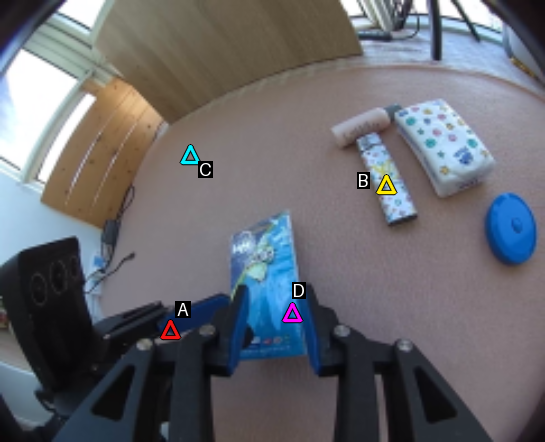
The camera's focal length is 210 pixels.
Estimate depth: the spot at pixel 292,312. The camera sees the spot at pixel 292,312 at a depth of 12.3 centimetres.
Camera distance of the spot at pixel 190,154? From the viewpoint of this photo, the spot at pixel 190,154 is 33.9 centimetres away.
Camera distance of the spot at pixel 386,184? Measured from the camera, the spot at pixel 386,184 is 13.1 centimetres away.
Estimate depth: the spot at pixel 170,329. The spot at pixel 170,329 appears at a camera distance of 13.4 centimetres.
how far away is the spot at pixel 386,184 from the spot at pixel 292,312 The direct distance between the spot at pixel 292,312 and the spot at pixel 386,184 works out to 10.9 centimetres.
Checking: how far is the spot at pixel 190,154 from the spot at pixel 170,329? As the crow flies, the spot at pixel 190,154 to the spot at pixel 170,329 is 30.9 centimetres.
